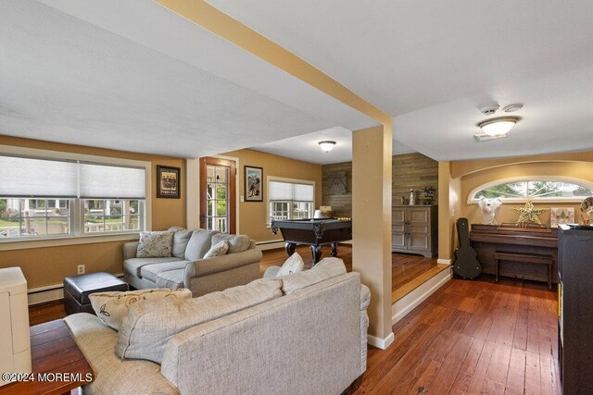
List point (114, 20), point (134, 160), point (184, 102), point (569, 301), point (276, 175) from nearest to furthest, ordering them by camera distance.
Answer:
point (114, 20) → point (569, 301) → point (184, 102) → point (134, 160) → point (276, 175)

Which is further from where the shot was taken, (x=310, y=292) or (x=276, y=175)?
(x=276, y=175)

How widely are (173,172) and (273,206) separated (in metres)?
2.47

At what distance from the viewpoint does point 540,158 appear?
4281 millimetres

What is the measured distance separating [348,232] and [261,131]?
8.73ft

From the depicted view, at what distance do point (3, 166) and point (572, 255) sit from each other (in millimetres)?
5499

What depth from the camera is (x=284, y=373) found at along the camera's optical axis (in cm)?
134

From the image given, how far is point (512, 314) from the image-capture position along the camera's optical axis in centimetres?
319

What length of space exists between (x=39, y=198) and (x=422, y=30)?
455cm

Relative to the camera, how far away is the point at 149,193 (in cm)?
444

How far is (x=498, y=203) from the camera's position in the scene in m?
5.01

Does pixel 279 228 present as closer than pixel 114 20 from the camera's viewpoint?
No

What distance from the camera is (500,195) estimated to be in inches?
202

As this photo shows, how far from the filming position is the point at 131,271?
369 centimetres

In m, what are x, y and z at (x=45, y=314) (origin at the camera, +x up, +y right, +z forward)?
(-1.38, -2.94, 3.16)

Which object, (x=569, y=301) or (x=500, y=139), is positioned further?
(x=500, y=139)

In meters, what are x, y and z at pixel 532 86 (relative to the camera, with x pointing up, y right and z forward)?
(0.81, 1.72, 1.96)

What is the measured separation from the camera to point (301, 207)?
7.28 meters

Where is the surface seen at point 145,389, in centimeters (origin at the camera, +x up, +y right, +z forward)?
(-66, -52, 93)

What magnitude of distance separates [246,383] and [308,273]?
71 cm

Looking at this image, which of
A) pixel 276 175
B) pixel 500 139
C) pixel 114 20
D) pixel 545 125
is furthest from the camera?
pixel 276 175

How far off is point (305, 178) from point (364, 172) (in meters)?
4.76

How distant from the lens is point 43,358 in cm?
103
